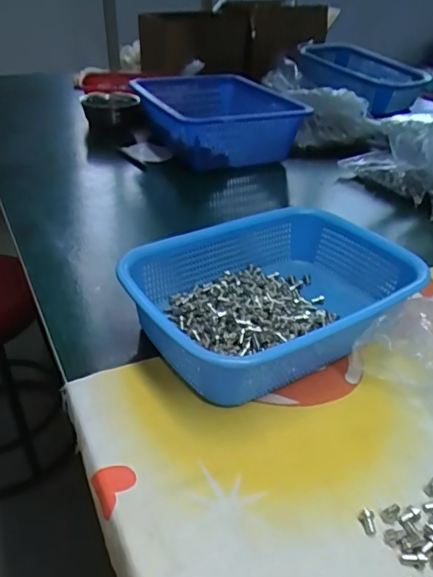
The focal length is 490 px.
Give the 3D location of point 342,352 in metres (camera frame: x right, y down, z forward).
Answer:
(0.119, 0.060, 0.455)

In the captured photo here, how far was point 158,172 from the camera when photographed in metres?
0.93

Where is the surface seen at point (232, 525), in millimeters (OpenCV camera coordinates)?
(11, 161, 330)

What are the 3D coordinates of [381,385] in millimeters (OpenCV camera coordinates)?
(150, 89, 441)

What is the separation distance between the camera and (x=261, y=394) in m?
0.42

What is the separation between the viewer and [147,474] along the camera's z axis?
14.32 inches

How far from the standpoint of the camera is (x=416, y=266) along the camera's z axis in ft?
1.57

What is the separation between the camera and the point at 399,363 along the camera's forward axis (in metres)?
0.47

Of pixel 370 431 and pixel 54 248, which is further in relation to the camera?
pixel 54 248

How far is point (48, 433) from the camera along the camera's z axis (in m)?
1.17

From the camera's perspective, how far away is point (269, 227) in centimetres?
58.4

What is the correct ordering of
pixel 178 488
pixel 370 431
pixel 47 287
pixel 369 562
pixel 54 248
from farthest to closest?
pixel 54 248
pixel 47 287
pixel 370 431
pixel 178 488
pixel 369 562

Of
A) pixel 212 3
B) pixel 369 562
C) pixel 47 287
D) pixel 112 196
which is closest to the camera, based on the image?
pixel 369 562

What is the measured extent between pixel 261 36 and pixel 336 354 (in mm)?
1017

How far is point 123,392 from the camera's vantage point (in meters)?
0.43

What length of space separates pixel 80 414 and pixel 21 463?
90.8 cm

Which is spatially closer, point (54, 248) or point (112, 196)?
point (54, 248)

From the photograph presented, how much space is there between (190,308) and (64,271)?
18.7 centimetres

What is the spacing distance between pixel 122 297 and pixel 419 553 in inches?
14.98

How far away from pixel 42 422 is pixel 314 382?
0.95 meters

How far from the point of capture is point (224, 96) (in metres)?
1.06

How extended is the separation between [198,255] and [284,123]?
401mm

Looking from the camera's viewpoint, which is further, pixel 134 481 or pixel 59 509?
pixel 59 509
